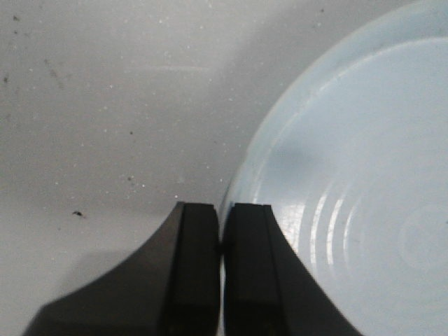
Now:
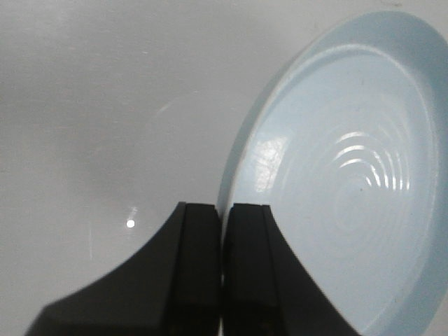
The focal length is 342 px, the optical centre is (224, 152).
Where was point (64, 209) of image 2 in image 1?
[378, 110]
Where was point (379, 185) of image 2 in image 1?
out of view
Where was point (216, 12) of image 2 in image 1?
out of view
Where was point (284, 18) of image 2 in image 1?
out of view
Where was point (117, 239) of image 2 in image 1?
[437, 182]
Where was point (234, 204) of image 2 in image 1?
moved
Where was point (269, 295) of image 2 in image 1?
on the gripper
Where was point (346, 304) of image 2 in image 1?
out of view
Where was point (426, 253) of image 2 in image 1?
out of view
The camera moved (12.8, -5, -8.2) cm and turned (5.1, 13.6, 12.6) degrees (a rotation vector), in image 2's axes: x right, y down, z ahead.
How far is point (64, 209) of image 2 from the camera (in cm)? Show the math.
In image 1: (378, 110)
Lens distortion: small
With the camera's turn undone = (378, 110) rotated by (-5.1, -13.6, -12.6) degrees = (279, 121)
Shift in x = 279 - 64 = 215 px
Pixels from centre = 279 - 224 = 55 px
Depth = (focal length * move right - pixels from centre * move ahead) / shift = (342 * 12.8 - 55 * (-8.2)) / 215 = (4377.6 - (-451)) / 215 = 4828.6 / 215 = 22.5 cm
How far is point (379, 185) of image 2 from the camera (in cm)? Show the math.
In image 1: out of view, so can't triangulate
Estimated depth ≈ 18.5 cm
